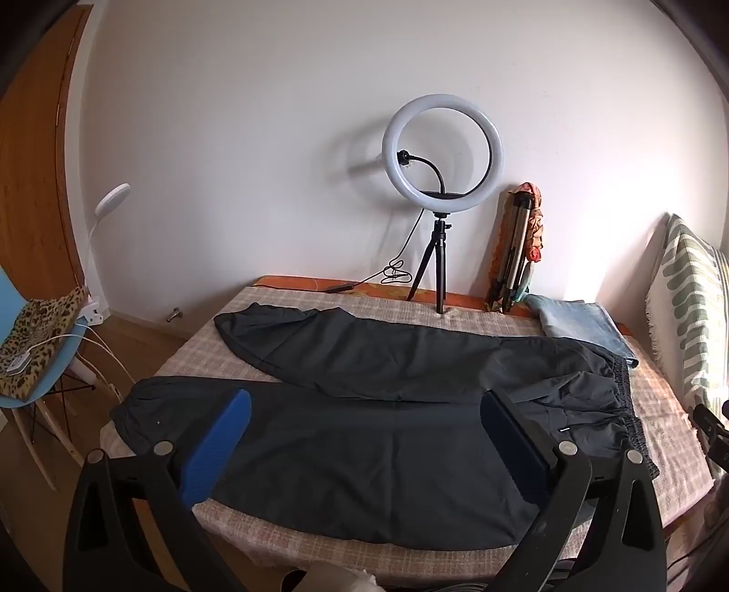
Prompt: Looking at this photo, what's the depth of the spot at (527,508)? Reply in plain English.
Response: Looking through the camera, the spot at (527,508) is about 0.224 m away.

Prompt: Which is closest to the camera between the spot at (564,364) and the spot at (176,158)? Reply in plain English.
Response: When the spot at (564,364) and the spot at (176,158) are compared by distance to the camera, the closer is the spot at (564,364).

Prompt: How far does the camera sit from the spot at (555,295)? Reply in plain English.
Response: In this image, the depth of the spot at (555,295) is roughly 0.660 m.

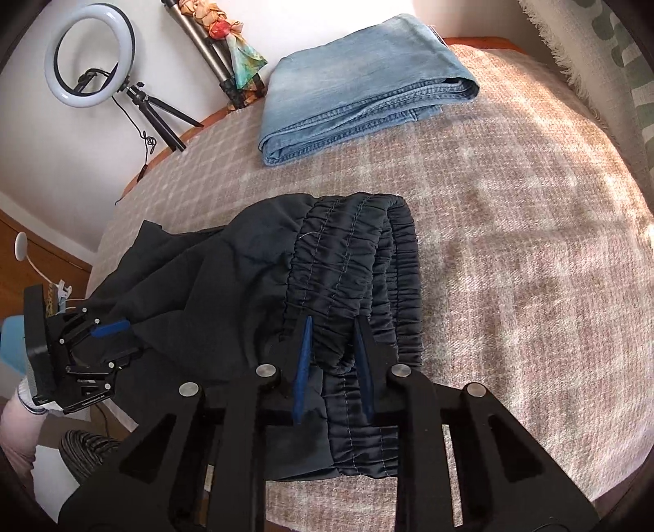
Prompt: Looking at this photo, what's the depth of the spot at (385,376)? Reply in plain English.
Response: Looking through the camera, the spot at (385,376) is about 0.076 m away.

Prompt: Which is closest to the camera between the spot at (408,105) and the spot at (467,338)? Reply in plain English.
Response: When the spot at (408,105) and the spot at (467,338) are compared by distance to the camera, the closer is the spot at (467,338).

Prompt: How far does the camera sit from the spot at (362,206)? Reply in plain English.
Response: In this image, the depth of the spot at (362,206) is roughly 0.141 m.

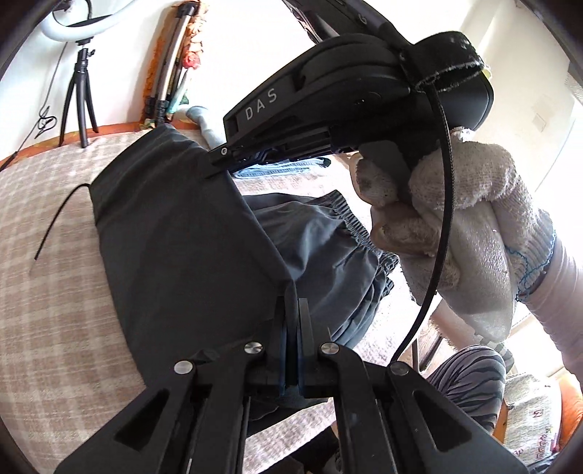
Prompt: Looking at this photo, what's the depth of the spot at (135,291)? Reply in plain English.
Response: Looking through the camera, the spot at (135,291) is about 0.145 m away.

Prompt: Which is closest to the camera between the spot at (246,384) and the spot at (233,266)? Reply in plain English.
Response: When the spot at (246,384) and the spot at (233,266) are compared by distance to the camera, the closer is the spot at (246,384).

Prompt: How far does the camera sit from the spot at (348,334)? Reply in plain English.
Response: In this image, the depth of the spot at (348,334) is roughly 0.212 m.

